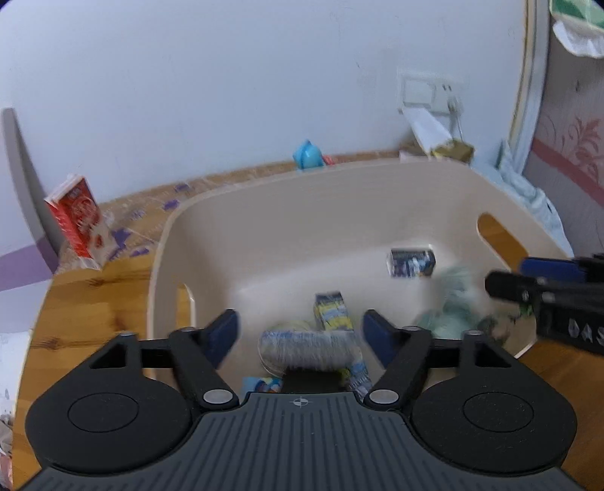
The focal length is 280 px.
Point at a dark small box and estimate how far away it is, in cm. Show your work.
Pixel: (412, 263)
Edge pixels: (411, 247), (411, 278)
Size in pixels = 278 - 247 = 31 px
Real size ≈ 3.3 cm
Distance from the camera = focal length * real size / size in pixels = 280 * 3.3 / 31 = 29.8 cm
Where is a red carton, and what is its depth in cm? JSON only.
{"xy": [77, 223], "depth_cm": 27.7}
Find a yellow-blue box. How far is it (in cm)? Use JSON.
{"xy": [332, 314], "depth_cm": 24.0}
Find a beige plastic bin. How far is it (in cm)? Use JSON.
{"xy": [264, 212], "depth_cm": 24.9}
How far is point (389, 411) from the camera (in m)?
0.06
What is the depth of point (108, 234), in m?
0.34
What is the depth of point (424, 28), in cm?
37.9
